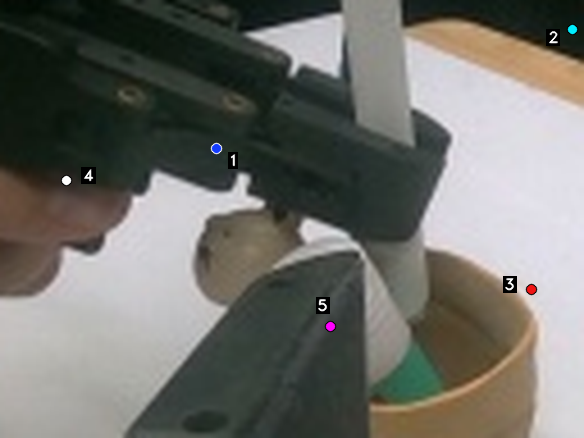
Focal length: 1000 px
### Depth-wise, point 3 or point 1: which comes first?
Point 1.

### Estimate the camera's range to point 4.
21.9 cm.

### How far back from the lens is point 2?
163.4 cm.

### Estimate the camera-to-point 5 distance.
8.9 cm.

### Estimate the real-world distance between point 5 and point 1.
13.1 cm.

